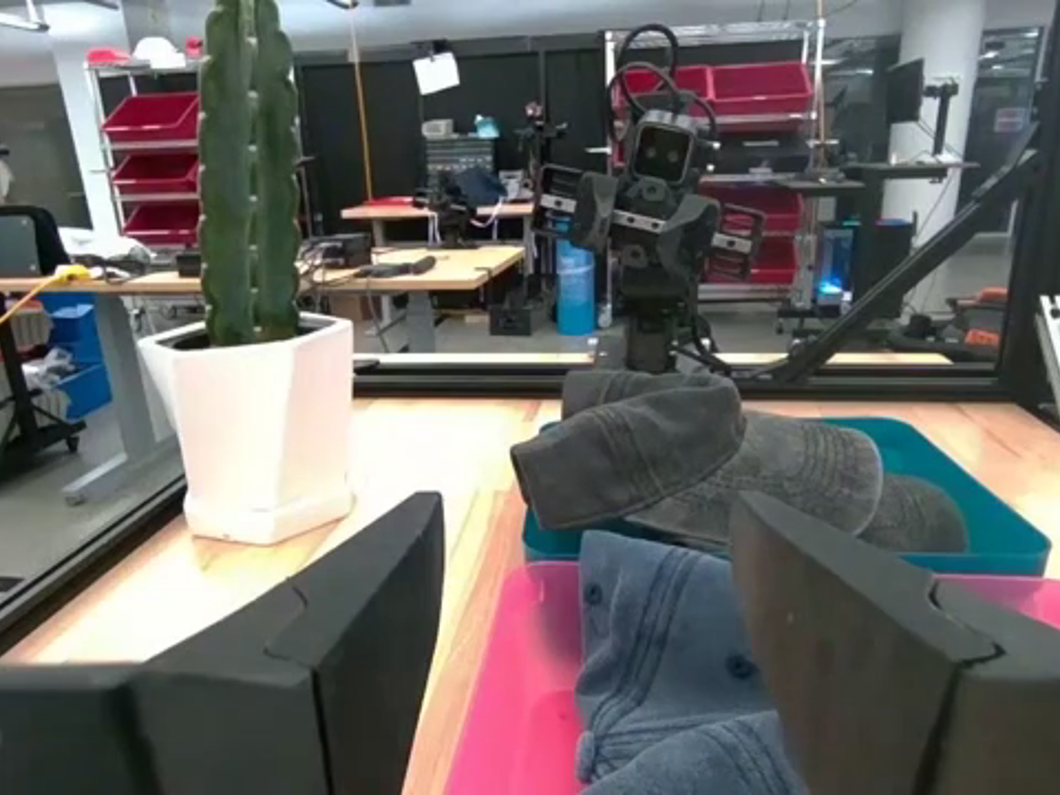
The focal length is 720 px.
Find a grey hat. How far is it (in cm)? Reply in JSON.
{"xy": [650, 456], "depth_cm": 36.9}
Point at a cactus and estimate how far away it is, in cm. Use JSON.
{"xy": [248, 89], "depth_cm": 44.6}
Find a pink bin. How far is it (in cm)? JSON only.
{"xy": [513, 760], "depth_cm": 31.8}
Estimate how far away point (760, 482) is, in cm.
38.1
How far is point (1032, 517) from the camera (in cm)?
51.0
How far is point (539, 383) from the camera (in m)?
0.79
